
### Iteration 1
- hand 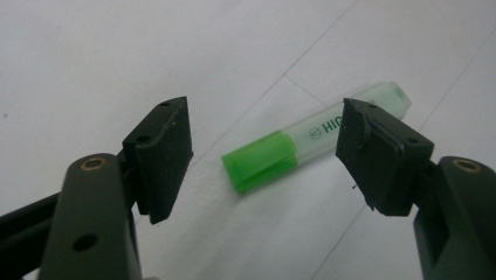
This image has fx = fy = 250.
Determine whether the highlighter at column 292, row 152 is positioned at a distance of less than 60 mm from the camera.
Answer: no
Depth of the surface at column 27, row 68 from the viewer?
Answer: 191 mm
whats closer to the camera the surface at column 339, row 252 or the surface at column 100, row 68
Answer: the surface at column 339, row 252

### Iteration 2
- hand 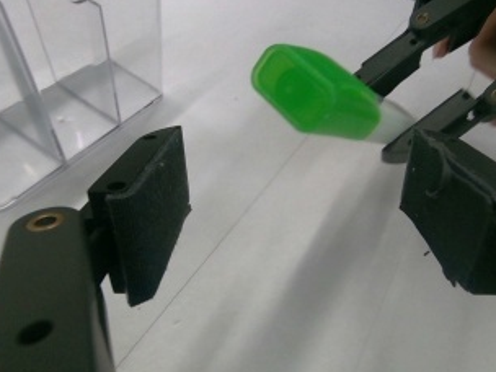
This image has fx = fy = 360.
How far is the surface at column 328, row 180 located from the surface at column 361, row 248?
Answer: 51 mm
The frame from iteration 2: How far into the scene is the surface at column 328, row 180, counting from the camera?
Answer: 235 mm
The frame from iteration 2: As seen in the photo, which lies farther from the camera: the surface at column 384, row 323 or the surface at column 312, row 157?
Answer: the surface at column 312, row 157
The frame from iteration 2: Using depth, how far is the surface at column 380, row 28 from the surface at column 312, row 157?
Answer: 218 mm
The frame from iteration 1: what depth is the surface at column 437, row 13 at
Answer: 191 mm
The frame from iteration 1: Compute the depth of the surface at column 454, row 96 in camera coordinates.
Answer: 167 mm
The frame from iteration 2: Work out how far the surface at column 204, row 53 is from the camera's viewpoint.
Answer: 290 mm
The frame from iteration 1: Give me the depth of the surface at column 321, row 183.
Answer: 151 mm
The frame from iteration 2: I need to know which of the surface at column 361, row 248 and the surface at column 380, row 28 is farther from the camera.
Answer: the surface at column 380, row 28
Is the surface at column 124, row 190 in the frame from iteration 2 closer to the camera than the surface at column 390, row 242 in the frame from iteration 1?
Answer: yes
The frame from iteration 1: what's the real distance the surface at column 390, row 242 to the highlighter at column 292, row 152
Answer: 72 mm
